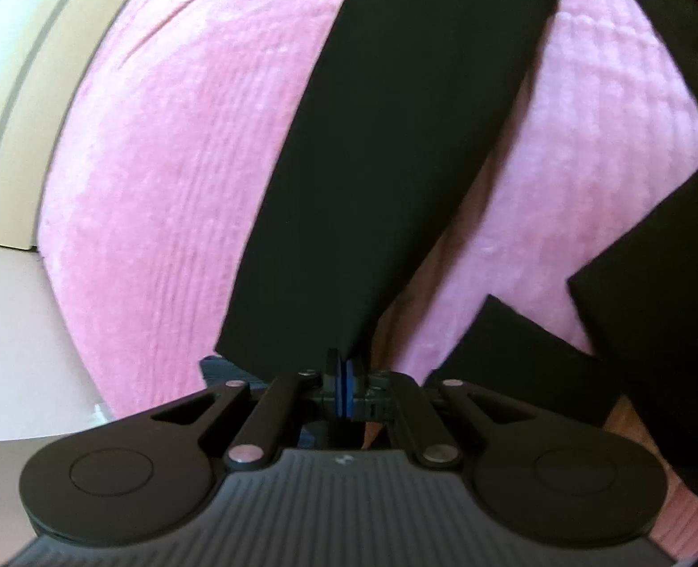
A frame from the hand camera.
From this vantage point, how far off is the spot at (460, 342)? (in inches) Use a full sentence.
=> The spot at (460, 342) sits 6.1 inches from the camera.
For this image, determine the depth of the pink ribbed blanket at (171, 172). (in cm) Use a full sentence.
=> From the lens, the pink ribbed blanket at (171, 172) is about 27.9 centimetres away.
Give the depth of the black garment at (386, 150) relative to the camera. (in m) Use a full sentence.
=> The black garment at (386, 150) is at a depth of 0.172 metres.
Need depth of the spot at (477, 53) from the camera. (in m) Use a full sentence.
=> The spot at (477, 53) appears at a camera distance of 0.148 metres.
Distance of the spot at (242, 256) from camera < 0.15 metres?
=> No.
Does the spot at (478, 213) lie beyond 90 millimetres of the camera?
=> Yes.
